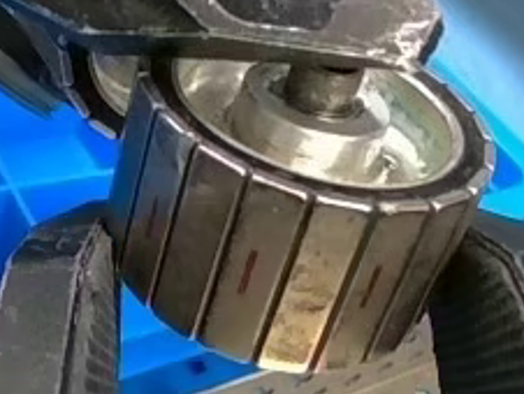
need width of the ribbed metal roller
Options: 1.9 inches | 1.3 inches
1.3 inches
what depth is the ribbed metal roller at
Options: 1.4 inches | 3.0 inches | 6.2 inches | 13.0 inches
3.0 inches
